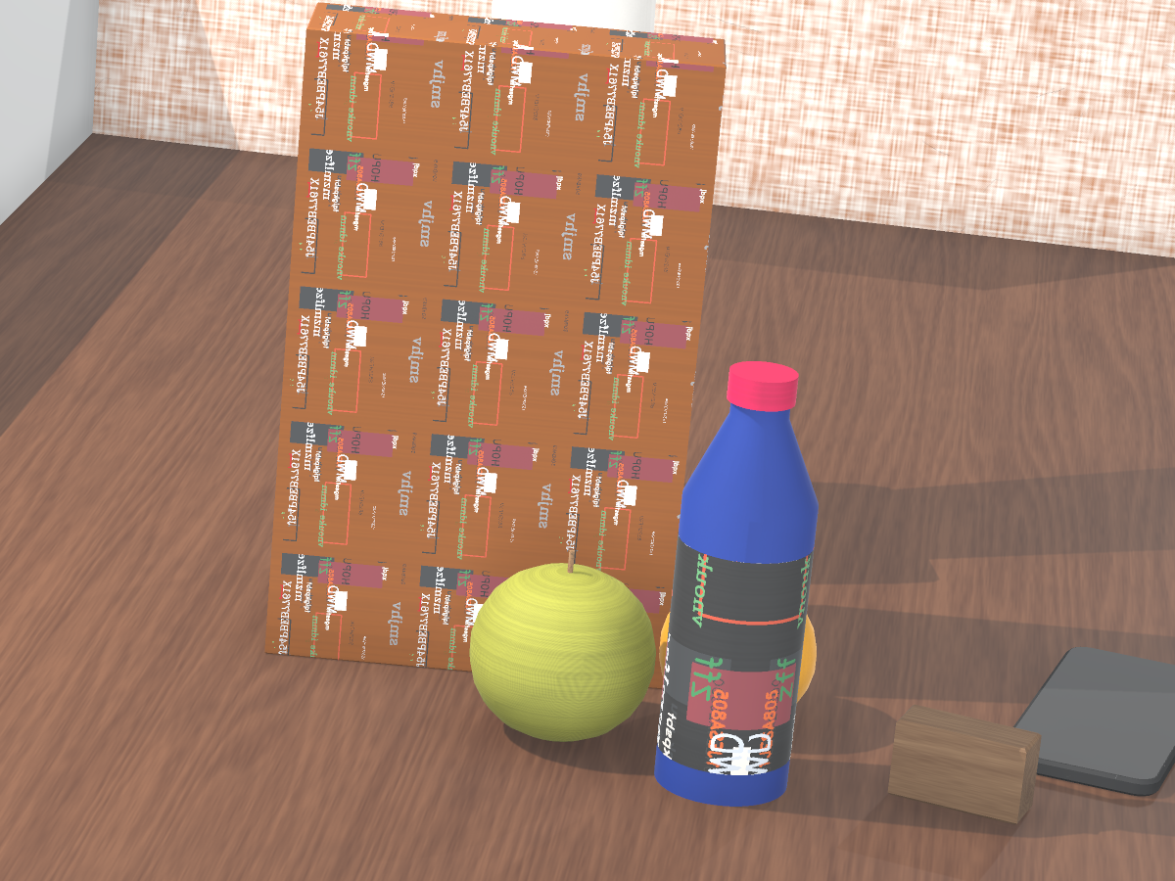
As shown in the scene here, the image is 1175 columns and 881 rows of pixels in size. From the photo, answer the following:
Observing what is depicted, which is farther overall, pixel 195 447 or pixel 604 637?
pixel 195 447

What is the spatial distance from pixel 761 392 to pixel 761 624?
0.102 meters

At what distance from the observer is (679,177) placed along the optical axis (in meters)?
1.788

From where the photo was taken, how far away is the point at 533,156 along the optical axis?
1.786 metres

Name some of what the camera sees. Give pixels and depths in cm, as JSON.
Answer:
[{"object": "bottle", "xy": [739, 602], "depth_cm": 171.3}, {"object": "block", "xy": [964, 764], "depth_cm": 175.3}]

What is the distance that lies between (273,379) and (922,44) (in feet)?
2.015

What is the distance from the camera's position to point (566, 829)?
67.14 inches

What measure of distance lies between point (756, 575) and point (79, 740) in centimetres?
30.9

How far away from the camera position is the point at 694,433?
2.237 m

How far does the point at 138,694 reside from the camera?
1805 mm

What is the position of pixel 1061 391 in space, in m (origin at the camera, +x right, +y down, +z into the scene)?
(0.284, -0.030, 2.375)

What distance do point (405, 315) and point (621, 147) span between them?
126 millimetres

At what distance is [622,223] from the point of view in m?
1.795

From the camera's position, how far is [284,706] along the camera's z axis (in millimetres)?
1807

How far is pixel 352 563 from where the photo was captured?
185.0 cm

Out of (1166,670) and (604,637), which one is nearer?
(604,637)

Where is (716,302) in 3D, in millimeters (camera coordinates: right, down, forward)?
(81, -86, 2487)

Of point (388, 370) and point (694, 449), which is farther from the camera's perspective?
point (694, 449)
